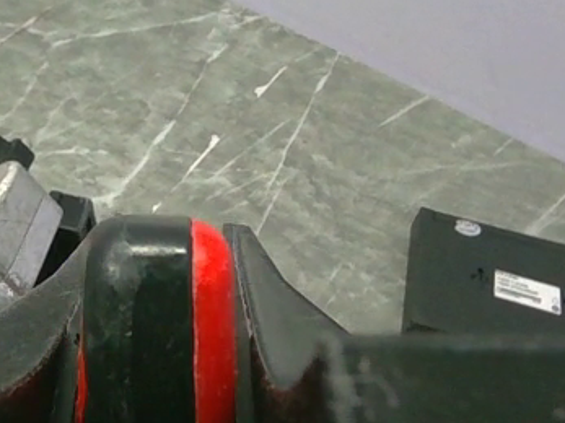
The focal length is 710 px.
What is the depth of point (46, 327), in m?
0.090
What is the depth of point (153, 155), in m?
0.575
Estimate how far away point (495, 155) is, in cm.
60.3
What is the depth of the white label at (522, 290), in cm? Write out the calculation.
Physical size ≈ 4.6 cm
Opposite edges: (495, 283), (561, 302)
Apparent size = √((561 − 495)² + (302 − 283)²) = 69 px
Depth = focal length × physical size / apparent size = 710 × 4.6 / 69 = 47.3 cm
